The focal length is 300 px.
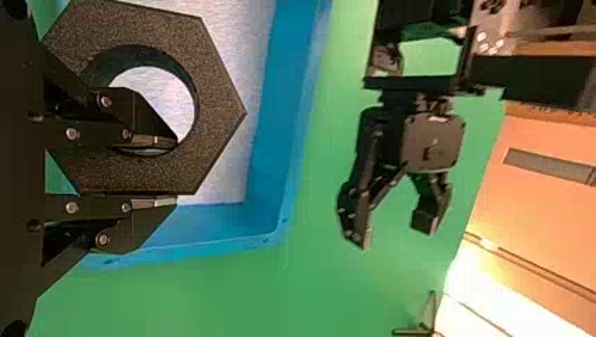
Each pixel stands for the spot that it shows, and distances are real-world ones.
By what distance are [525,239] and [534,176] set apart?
0.443 m

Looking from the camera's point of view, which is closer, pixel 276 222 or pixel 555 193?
pixel 276 222

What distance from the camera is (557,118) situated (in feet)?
6.730

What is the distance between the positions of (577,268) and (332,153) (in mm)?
2137

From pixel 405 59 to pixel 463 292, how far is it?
196.7 centimetres

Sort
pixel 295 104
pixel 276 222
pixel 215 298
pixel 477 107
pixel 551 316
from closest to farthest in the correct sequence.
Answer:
pixel 295 104 → pixel 276 222 → pixel 215 298 → pixel 477 107 → pixel 551 316

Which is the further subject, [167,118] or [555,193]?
[555,193]

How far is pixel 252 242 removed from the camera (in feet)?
1.238

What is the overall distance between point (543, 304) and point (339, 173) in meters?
2.147

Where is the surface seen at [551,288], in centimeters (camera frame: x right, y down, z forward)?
(157.4, 73.4, 187.2)

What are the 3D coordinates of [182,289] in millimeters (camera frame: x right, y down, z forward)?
(-178, 181, 459)

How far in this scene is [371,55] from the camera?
28.4 centimetres

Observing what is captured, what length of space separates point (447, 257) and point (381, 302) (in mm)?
277

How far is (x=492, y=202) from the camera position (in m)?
2.218

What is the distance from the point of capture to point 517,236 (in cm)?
205.3

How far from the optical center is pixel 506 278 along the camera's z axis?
2.057 meters

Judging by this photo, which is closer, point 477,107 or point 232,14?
point 232,14

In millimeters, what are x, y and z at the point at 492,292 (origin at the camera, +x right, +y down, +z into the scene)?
(1294, 816, 2012)

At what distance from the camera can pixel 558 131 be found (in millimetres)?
2039

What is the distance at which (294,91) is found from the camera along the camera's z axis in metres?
0.359

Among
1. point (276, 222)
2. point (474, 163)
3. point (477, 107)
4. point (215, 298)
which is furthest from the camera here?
point (474, 163)

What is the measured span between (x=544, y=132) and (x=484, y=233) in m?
0.821

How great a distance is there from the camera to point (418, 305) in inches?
35.09
